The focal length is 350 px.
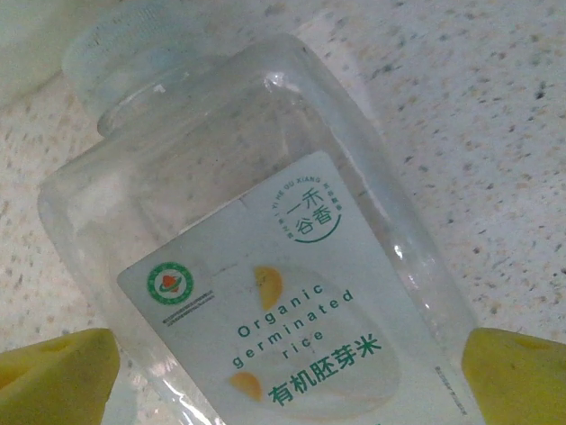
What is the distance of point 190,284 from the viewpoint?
0.291ft

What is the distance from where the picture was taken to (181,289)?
0.09 meters

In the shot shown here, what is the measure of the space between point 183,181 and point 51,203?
2.07 inches

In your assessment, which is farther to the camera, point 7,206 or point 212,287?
point 7,206

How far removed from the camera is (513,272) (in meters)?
0.14

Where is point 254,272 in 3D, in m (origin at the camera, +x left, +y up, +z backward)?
(0.007, -0.015, -0.088)

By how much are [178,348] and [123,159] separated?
2.98 inches

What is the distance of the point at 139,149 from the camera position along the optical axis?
0.430 ft

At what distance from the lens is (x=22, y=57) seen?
12.5cm

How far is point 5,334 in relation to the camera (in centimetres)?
14.7

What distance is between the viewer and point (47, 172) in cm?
13.4

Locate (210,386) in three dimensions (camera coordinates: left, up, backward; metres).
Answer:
(0.019, -0.047, -0.093)

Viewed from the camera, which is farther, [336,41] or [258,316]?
[336,41]

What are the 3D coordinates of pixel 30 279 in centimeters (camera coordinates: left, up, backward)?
(10.3, -2.7, -14.2)

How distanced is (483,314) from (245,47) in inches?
5.63

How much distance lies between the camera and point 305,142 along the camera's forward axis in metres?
0.13

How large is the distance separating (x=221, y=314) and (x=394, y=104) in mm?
96

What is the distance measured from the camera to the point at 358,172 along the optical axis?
0.440 ft

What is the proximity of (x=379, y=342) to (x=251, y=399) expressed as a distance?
37mm

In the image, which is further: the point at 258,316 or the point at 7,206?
the point at 7,206
